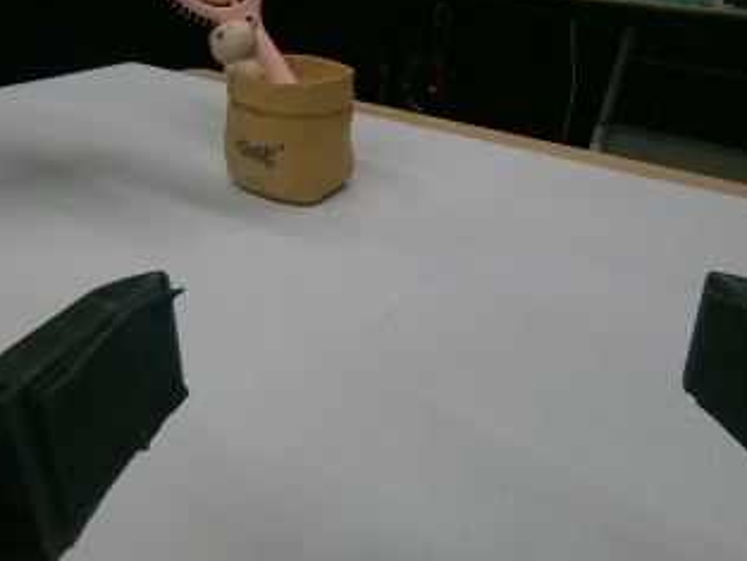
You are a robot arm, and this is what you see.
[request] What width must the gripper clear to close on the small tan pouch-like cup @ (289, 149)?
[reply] 7.8cm
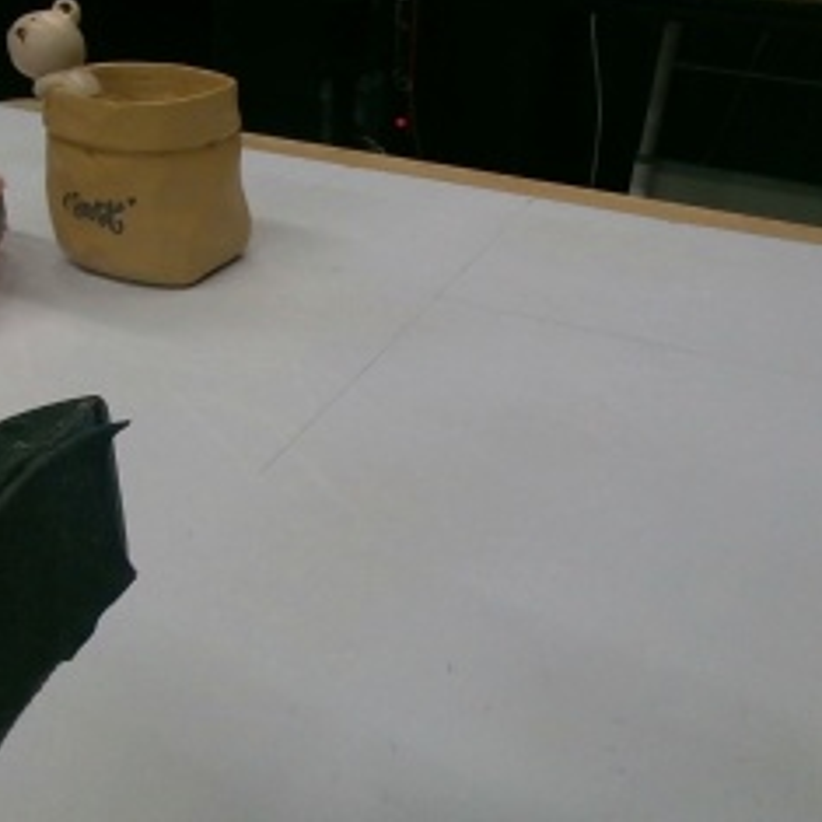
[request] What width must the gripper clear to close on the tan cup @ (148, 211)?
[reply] 7.7cm
